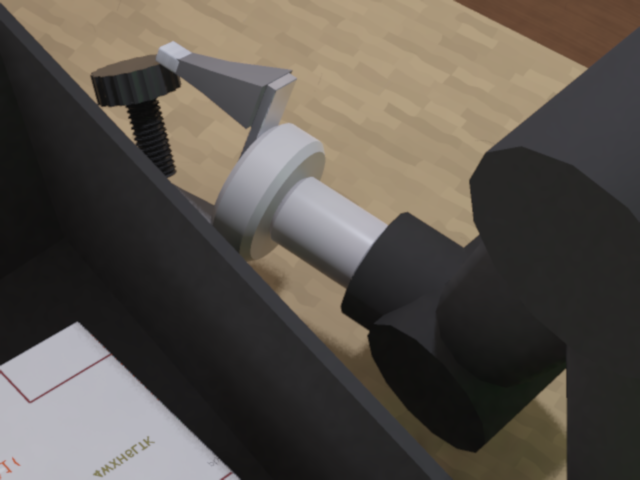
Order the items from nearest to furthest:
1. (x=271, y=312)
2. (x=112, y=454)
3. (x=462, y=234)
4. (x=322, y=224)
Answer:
(x=271, y=312) → (x=112, y=454) → (x=322, y=224) → (x=462, y=234)

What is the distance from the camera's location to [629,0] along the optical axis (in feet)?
6.467

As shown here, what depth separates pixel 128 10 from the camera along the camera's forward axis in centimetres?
91.6

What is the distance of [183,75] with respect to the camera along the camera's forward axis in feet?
2.234

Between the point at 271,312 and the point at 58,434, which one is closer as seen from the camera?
the point at 271,312

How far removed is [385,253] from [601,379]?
0.232 meters

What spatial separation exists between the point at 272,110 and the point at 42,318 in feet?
0.711

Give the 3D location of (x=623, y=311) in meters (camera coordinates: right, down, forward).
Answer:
(0.086, 0.020, 0.360)

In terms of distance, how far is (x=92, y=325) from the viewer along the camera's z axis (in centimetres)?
77.3

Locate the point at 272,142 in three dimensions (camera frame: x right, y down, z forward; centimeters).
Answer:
(-2.5, -5.1, 66.4)

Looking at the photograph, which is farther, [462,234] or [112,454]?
[462,234]

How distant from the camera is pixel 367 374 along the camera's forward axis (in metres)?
0.756

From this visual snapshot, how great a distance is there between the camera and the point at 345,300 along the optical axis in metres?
0.658

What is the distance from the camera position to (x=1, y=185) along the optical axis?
2.398 feet

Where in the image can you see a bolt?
(141,101)

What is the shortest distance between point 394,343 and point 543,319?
243mm

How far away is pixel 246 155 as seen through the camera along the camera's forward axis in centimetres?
66.1

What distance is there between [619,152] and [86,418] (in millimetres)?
331
